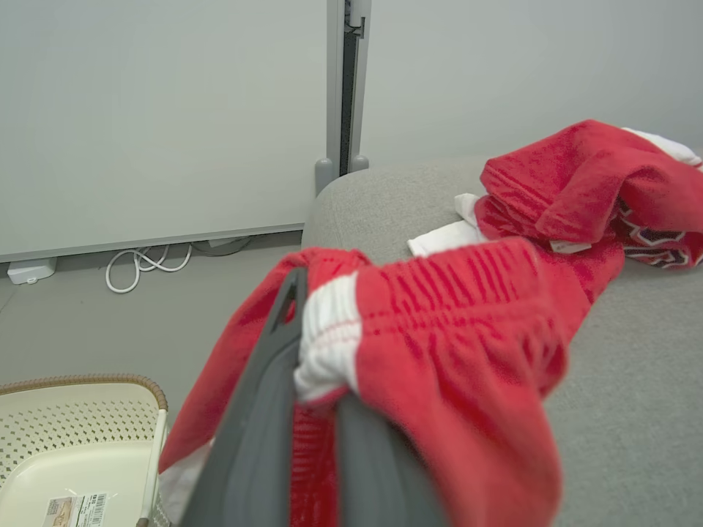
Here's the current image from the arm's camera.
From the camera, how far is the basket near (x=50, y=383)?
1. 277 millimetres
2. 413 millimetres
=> 2. 413 millimetres
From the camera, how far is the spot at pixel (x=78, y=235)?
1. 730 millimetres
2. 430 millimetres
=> 1. 730 millimetres
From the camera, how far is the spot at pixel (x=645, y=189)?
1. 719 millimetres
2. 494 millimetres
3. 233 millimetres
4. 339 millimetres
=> 3. 233 millimetres
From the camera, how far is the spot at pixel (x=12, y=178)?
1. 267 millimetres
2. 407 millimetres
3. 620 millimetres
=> 3. 620 millimetres
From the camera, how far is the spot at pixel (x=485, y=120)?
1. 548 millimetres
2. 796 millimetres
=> 2. 796 millimetres
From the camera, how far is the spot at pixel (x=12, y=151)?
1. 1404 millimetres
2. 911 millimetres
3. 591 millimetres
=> 3. 591 millimetres
